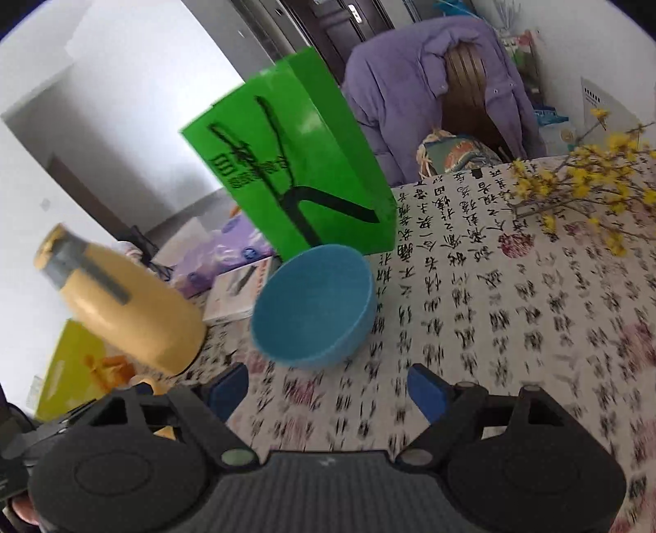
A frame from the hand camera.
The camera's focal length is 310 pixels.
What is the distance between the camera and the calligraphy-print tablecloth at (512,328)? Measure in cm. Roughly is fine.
26

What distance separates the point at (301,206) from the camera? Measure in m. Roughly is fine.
0.37

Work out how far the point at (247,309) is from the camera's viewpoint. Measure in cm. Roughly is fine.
45

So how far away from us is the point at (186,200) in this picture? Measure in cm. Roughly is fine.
308

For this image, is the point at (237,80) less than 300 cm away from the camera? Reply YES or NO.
YES.

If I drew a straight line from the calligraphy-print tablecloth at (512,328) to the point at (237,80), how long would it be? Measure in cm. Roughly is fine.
262

